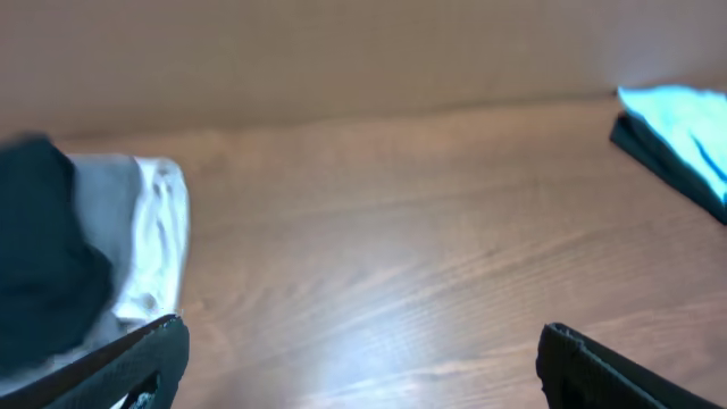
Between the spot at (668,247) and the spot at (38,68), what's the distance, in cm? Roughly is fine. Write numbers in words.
eighty-four centimetres
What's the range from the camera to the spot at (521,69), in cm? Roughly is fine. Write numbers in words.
fifty-nine centimetres
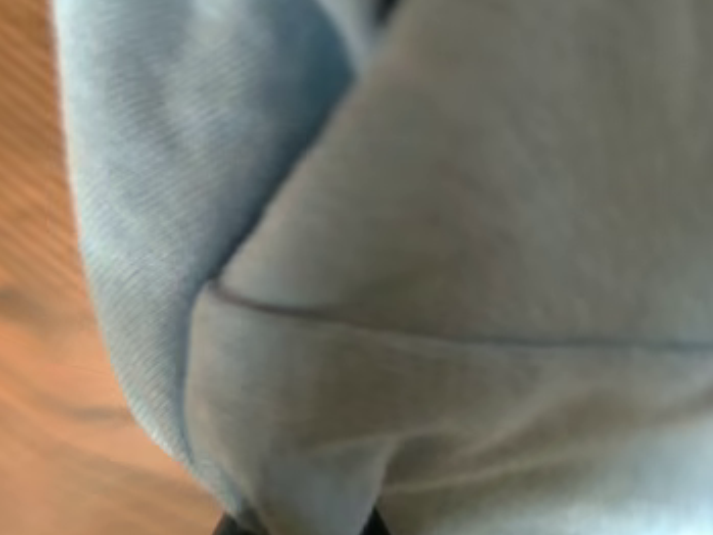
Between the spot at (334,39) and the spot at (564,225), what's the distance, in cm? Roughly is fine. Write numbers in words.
four centimetres
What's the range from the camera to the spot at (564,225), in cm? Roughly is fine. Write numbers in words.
ten centimetres
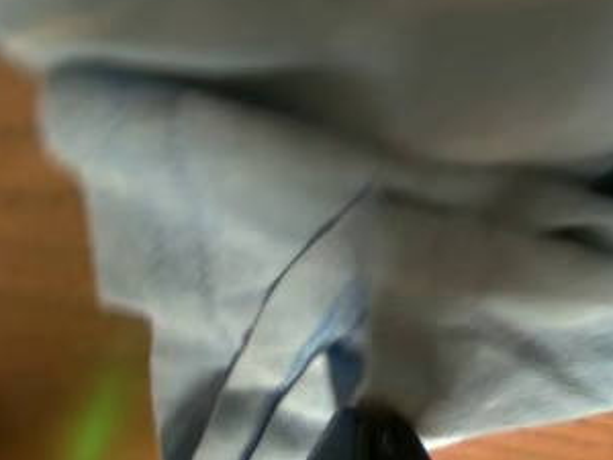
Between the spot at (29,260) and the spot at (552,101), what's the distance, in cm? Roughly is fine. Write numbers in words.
ten centimetres
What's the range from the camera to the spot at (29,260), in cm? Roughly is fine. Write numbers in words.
twelve centimetres
